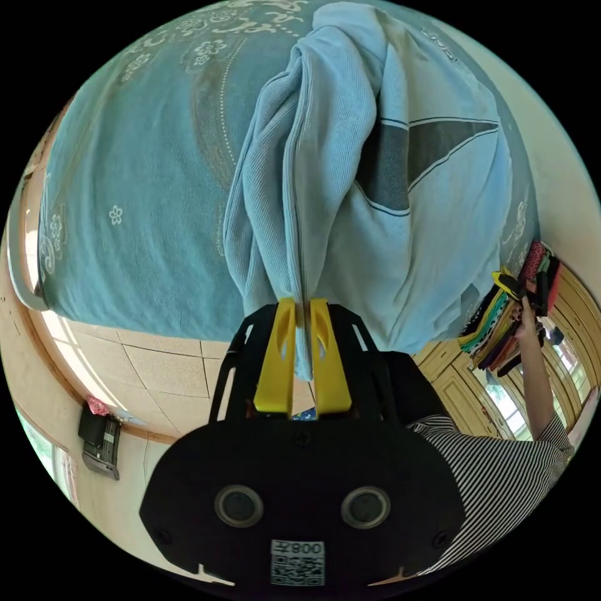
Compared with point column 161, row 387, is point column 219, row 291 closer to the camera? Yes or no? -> Yes.
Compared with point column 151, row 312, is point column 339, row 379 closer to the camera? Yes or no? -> Yes.
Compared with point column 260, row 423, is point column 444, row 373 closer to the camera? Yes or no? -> No.
